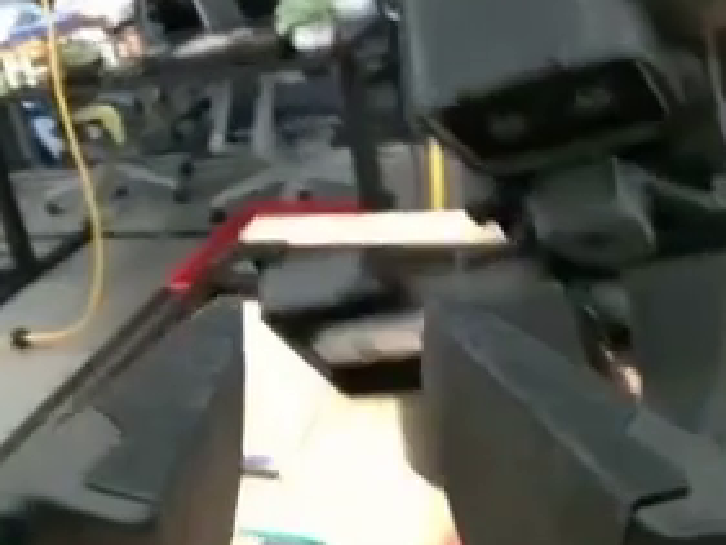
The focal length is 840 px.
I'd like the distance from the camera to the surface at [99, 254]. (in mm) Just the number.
3176
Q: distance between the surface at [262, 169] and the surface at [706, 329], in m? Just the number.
3.291
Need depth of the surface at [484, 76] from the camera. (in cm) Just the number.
16.1
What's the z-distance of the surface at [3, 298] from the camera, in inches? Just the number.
120.2
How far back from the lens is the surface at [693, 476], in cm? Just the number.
6.7
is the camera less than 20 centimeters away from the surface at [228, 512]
Yep
